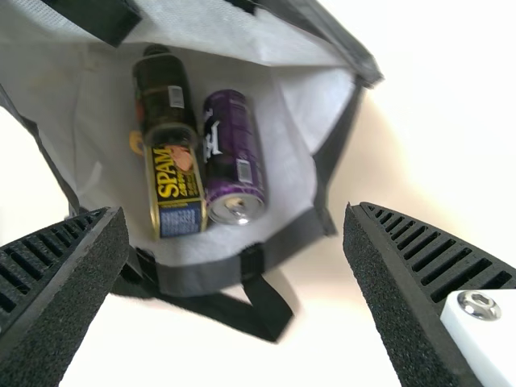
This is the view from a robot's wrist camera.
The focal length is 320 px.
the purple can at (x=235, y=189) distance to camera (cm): 29
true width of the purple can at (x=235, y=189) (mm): 55
